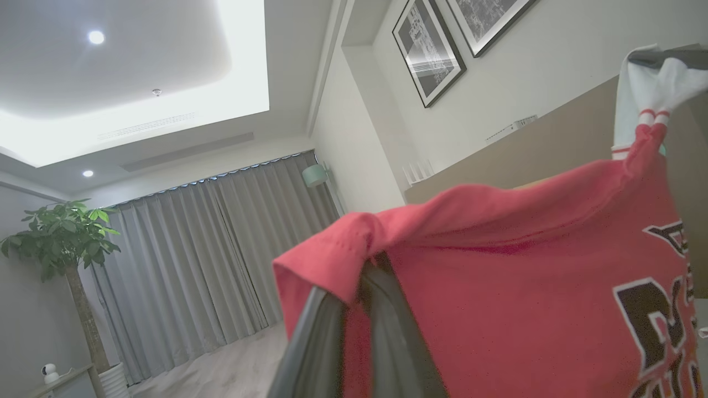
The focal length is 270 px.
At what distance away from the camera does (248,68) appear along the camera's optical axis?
2.404 m

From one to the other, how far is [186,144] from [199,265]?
1424 millimetres

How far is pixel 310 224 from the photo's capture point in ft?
11.931

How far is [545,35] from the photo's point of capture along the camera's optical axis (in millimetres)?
1083

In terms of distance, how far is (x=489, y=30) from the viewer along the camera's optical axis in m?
1.274

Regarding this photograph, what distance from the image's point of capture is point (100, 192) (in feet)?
9.918

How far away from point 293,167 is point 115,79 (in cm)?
203.8

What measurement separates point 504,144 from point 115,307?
13.054ft

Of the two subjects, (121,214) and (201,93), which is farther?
(121,214)

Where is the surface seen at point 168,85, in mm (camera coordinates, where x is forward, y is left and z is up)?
(2295, 1611, 1092)

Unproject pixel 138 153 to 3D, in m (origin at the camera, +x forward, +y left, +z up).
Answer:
(2.865, 2.334, 0.625)

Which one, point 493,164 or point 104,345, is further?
point 104,345

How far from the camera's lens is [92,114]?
2254 millimetres

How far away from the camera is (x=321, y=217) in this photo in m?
3.694

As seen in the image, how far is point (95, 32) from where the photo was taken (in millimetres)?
1635

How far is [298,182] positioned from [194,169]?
1.284 metres

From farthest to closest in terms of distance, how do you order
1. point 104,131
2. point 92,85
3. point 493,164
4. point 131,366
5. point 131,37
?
point 131,366, point 104,131, point 92,85, point 131,37, point 493,164

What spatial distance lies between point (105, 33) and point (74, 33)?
0.560 ft

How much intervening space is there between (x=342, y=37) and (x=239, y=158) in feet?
6.893

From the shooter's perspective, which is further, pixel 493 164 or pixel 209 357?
pixel 209 357

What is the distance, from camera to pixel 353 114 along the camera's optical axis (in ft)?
7.613

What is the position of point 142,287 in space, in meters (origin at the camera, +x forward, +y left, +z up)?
(3.015, 2.414, -0.871)

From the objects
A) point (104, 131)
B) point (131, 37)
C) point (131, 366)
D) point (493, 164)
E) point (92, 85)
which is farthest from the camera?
point (131, 366)
